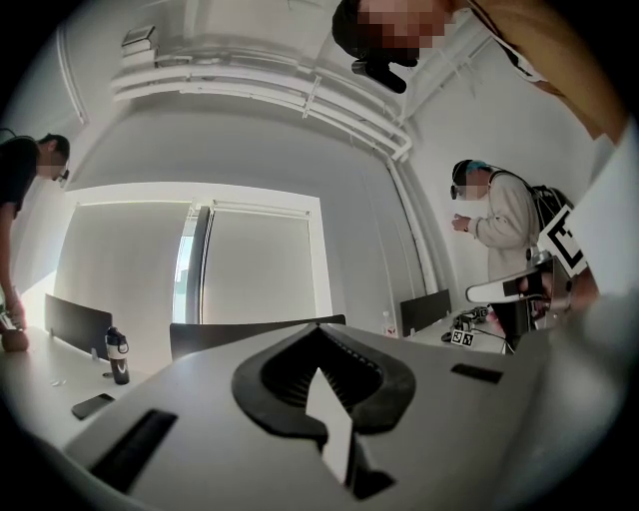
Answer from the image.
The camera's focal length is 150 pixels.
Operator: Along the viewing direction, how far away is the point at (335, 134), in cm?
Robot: 154.7 centimetres
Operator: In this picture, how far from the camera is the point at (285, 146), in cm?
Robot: 110.8 centimetres
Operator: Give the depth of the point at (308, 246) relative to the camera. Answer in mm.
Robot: 1101 millimetres
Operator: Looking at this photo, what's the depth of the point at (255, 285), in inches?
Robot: 33.8 inches
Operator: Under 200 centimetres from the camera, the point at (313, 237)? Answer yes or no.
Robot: yes
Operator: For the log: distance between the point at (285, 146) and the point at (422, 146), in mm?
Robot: 2077 millimetres
